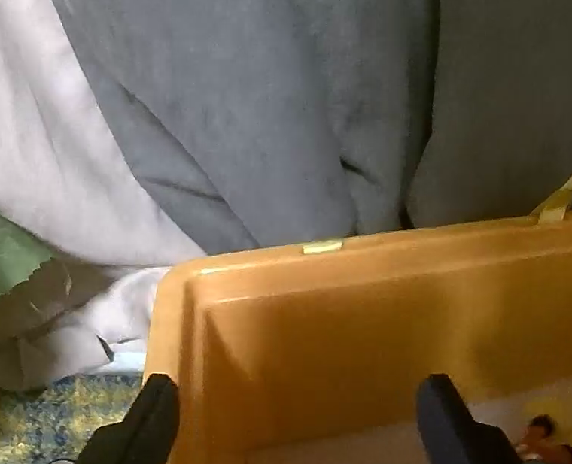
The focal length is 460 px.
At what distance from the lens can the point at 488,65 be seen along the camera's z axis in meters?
0.218

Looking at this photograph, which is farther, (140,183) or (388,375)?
(140,183)

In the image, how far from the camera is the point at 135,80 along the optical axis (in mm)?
236

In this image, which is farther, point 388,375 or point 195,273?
point 388,375

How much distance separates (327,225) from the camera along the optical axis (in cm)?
28.4

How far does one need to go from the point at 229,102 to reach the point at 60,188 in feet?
0.449

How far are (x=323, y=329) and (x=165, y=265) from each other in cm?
17.2

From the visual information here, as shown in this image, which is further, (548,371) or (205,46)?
(548,371)

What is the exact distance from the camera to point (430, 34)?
0.234m

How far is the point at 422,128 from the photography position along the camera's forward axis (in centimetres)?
26.3

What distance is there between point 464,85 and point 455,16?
0.126 feet

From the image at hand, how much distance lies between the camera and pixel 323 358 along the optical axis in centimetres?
23.8

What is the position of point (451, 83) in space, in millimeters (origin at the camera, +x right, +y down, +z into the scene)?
(89, -81, 230)

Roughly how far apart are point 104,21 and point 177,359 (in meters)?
0.179

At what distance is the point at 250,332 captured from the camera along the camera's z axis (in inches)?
8.81

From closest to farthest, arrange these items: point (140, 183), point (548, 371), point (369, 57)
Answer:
point (369, 57), point (548, 371), point (140, 183)

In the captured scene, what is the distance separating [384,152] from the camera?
270 millimetres

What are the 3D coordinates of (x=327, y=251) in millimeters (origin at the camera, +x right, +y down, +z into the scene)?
(20, 9, 221)

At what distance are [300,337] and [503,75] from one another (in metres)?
0.177

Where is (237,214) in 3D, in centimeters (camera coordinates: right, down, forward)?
(-2.9, -1.1, 27.8)

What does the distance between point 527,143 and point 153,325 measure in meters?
0.226

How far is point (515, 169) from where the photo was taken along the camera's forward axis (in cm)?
25.3

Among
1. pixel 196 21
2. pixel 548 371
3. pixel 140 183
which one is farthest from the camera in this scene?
pixel 140 183
